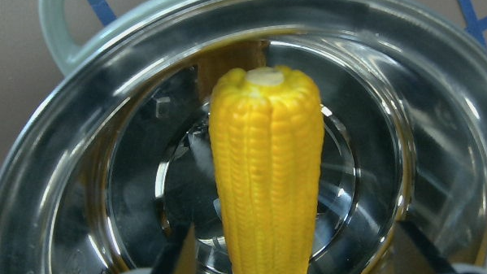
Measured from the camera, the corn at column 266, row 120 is 6.2 inches away.
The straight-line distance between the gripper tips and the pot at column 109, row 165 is 4.4 inches.
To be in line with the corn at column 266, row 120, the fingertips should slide 0.4 inches left.
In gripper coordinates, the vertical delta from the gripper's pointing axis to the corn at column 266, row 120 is 1.9 inches up.
